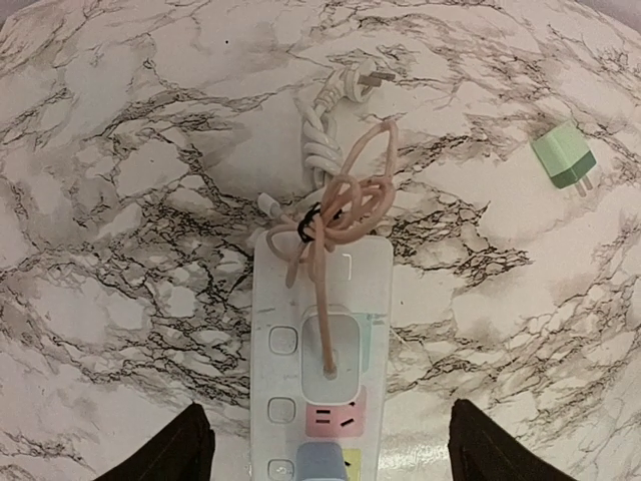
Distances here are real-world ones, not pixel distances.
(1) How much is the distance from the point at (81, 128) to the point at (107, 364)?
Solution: That's roughly 18.7 cm.
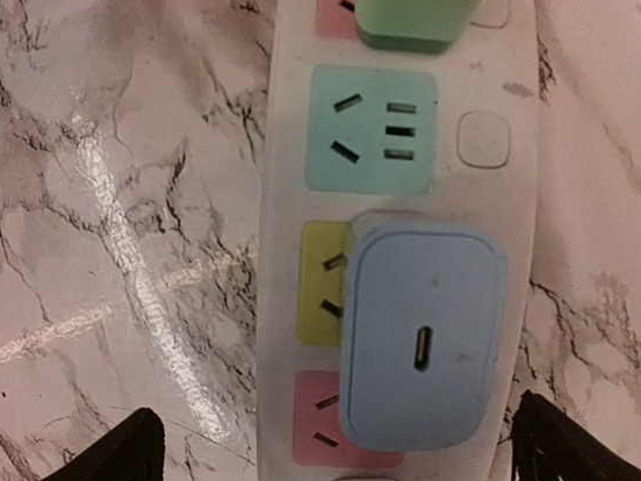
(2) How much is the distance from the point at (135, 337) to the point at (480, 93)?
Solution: That's roughly 14.6 cm.
